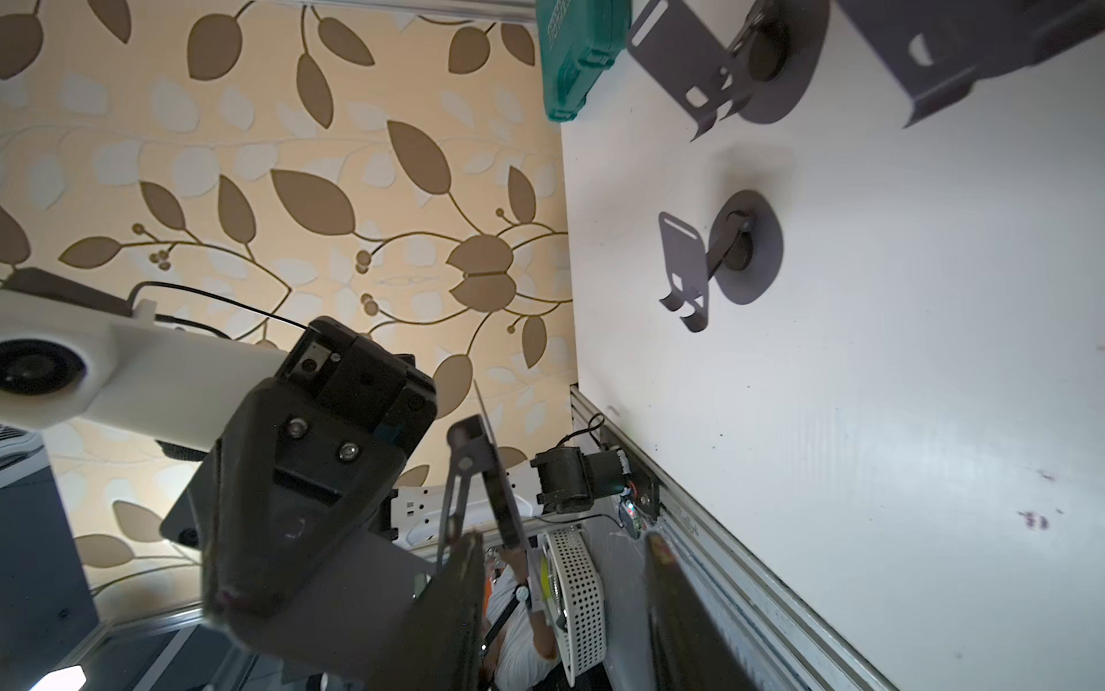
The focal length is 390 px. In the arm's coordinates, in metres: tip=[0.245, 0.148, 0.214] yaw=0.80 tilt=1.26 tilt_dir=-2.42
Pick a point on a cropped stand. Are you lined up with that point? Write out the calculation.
Cropped stand: at (987, 36)
Spot straight below the gripper: (1073, 407)
Offset right in the image ~ -0.051 m
Offset up in the image ~ 0.126 m
Image right, in the arm's axes = (cos(yaw), sin(yaw)) = (cos(0.80), sin(0.80)) = (0.697, 0.717)
Image up, in the arm's axes = (-sin(yaw), cos(yaw)) = (-0.717, 0.697)
Move = offset right * image right + offset up * image up = -0.051 * (0.697, 0.717) + 0.126 * (-0.717, 0.697) = (-0.126, 0.051) m
Target = tip + move = (0.245, 0.148) + (-0.126, 0.051) = (0.119, 0.199) m
Distance to move = sqrt((-0.126)**2 + 0.051**2) = 0.136 m
Lined up (within 0.02 m)? 0.136 >= 0.02, so no
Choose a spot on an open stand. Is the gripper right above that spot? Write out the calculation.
Open stand: at (684, 262)
Spot straight below the gripper: (1073, 407)
Offset right in the image ~ -0.196 m
Offset up in the image ~ 0.018 m
Image right, in the arm's axes = (cos(yaw), sin(yaw)) = (cos(0.80), sin(0.80)) = (0.697, 0.717)
Image up, in the arm's axes = (-sin(yaw), cos(yaw)) = (-0.717, 0.697)
Move = offset right * image right + offset up * image up = -0.196 * (0.697, 0.717) + 0.018 * (-0.717, 0.697) = (-0.150, -0.128) m
Target = tip + move = (0.245, 0.148) + (-0.150, -0.128) = (0.095, 0.020) m
Distance to move = sqrt((-0.150)**2 + (-0.128)**2) = 0.197 m
Lined up (within 0.02 m)? 0.197 >= 0.02, so no
